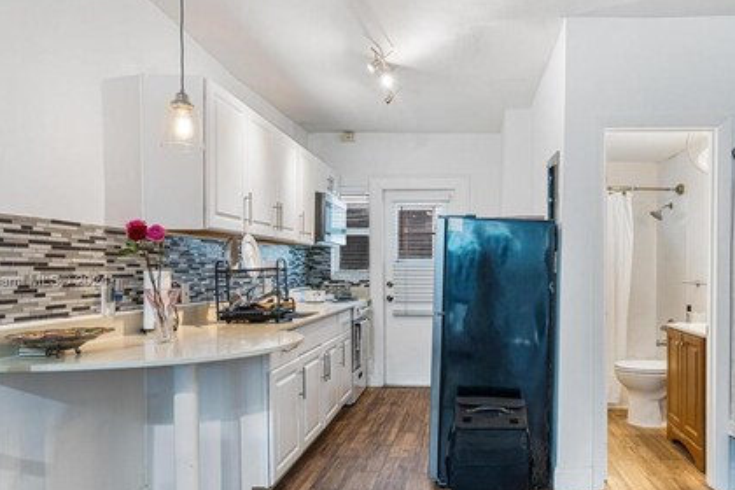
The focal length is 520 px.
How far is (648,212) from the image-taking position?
446cm

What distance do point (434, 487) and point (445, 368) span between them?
673mm

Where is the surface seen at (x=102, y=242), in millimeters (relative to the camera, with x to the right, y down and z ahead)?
(-1191, 0, 2627)

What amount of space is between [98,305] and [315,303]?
2.12 metres

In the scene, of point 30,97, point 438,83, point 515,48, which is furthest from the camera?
point 438,83

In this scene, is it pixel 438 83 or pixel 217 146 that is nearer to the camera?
pixel 217 146

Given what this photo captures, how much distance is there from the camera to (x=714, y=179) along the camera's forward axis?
269cm

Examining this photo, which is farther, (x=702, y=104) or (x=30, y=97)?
(x=702, y=104)

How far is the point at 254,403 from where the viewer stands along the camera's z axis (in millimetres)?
2690

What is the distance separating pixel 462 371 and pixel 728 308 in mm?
1519

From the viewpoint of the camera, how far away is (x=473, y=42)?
10.7ft

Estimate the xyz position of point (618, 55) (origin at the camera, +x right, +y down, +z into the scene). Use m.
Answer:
(1.41, -1.06, 2.83)

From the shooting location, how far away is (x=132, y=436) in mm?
2732

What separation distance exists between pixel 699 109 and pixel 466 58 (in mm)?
1478

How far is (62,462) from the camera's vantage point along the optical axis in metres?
2.29

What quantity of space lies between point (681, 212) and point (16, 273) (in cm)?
441

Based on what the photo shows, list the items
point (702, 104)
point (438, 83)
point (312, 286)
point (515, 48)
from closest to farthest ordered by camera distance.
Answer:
point (702, 104)
point (515, 48)
point (438, 83)
point (312, 286)

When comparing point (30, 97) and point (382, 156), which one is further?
point (382, 156)

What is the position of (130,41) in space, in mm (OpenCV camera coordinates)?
(-1127, -985, 2847)

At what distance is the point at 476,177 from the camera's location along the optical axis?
17.5 feet

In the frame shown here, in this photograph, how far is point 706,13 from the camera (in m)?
2.71

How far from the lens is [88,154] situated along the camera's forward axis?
2585mm

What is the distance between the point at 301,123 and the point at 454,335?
309 centimetres
